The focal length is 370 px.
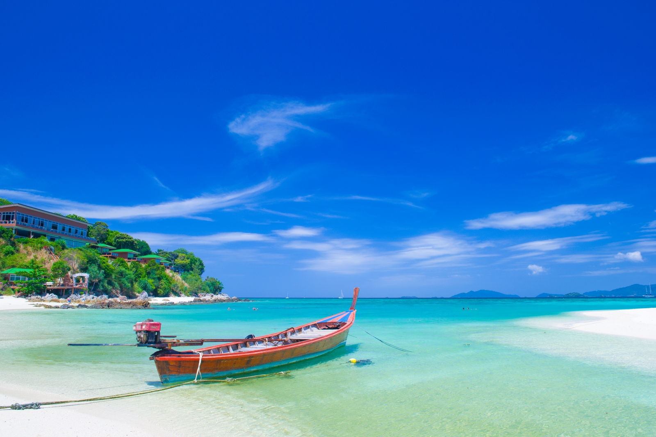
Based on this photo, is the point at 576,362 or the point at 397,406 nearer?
the point at 397,406

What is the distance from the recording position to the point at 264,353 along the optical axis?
37.6 feet

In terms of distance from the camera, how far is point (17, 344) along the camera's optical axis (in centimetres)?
1641

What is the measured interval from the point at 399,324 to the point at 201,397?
2356cm

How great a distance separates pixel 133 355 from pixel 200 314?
3115cm

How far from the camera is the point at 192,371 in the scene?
10016mm

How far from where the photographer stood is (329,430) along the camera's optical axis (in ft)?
23.9

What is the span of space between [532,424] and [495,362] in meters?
6.55

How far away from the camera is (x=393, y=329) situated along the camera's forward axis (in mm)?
26531

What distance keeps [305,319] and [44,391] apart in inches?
1236

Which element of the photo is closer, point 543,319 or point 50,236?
point 543,319

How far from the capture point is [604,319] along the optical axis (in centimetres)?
3039

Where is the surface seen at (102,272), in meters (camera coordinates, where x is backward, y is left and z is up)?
(-52.34, 32.27, -7.69)

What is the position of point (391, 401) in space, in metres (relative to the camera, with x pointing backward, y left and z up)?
(-9.21, -1.60, -4.61)

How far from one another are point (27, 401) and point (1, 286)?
4316 centimetres

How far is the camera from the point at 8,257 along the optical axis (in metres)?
43.2

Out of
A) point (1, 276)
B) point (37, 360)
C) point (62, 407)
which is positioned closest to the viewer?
point (62, 407)

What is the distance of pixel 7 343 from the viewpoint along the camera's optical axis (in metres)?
16.6

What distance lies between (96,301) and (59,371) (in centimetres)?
3941

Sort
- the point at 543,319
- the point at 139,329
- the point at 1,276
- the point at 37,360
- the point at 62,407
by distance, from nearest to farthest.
the point at 62,407 → the point at 139,329 → the point at 37,360 → the point at 543,319 → the point at 1,276

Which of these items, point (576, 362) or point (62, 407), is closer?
point (62, 407)

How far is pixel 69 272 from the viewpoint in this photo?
46.7 metres

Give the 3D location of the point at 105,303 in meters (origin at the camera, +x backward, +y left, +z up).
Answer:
(-44.41, 27.03, -10.26)
